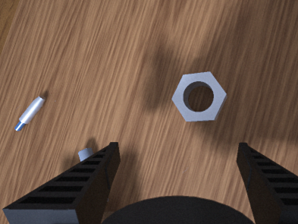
* **direct distance the plug at (30, 112)–the point at (199, 185):** 0.16 m
* **line length the nut at (189, 86) to the point at (115, 137):** 0.07 m
* **the plug at (30, 112) camera range:** 0.20 m
* **measured depth of the nut at (189, 86):** 0.14 m
* **camera distance difference the point at (26, 73) vs the point at (205, 17):** 0.07 m
* **the point at (256, 107) camera range:** 0.13 m
* **depth reading for the point at (115, 137):** 0.18 m
* **lens-to-point at (294, 6) distance:** 0.13 m
